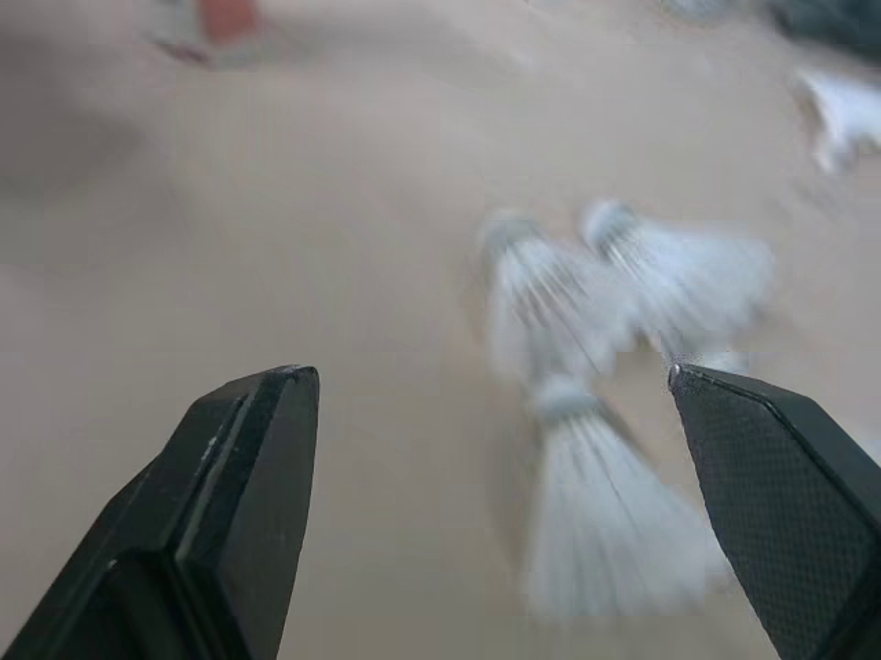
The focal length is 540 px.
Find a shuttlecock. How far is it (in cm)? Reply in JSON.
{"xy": [552, 292], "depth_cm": 23.2}
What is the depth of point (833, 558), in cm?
6.2
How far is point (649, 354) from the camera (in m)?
0.218
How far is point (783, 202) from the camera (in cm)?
30.1
